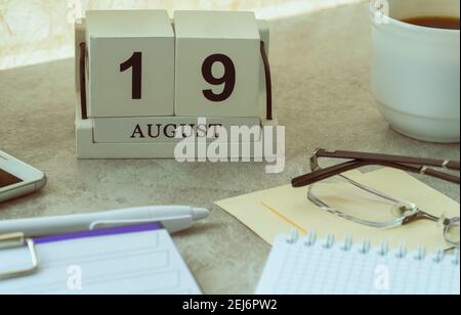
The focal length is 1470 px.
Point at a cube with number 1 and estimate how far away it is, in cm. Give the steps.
Pixel: (130, 63)
Endpoints: (127, 11), (133, 116)
Size in the image = √((133 − 127)² + (116 − 11)²) = 105 px
Real size ≈ 5.7 cm
Depth = focal length × real size / size in the image = 1470 × 5.7 / 105 = 79.8 cm
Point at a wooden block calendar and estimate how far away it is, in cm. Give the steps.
Pixel: (168, 80)
Endpoints: (78, 96), (266, 61)
Size in the image = √((266 − 78)² + (96 − 61)²) = 191 px
Real size ≈ 10.4 cm
Depth = focal length × real size / size in the image = 1470 × 10.4 / 191 = 80.0 cm
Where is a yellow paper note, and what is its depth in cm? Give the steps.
Pixel: (312, 218)
Endpoints: (216, 204), (458, 212)
Size in the image = √((458 − 216)² + (212 − 204)²) = 242 px
Real size ≈ 12.5 cm
Depth = focal length × real size / size in the image = 1470 × 12.5 / 242 = 75.9 cm
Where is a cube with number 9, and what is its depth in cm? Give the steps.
Pixel: (216, 63)
Endpoints: (214, 11), (219, 116)
Size in the image = √((219 − 214)² + (116 − 11)²) = 105 px
Real size ≈ 5.7 cm
Depth = focal length × real size / size in the image = 1470 × 5.7 / 105 = 79.8 cm
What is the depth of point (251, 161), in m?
0.818
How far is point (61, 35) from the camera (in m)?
0.978
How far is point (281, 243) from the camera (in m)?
0.711
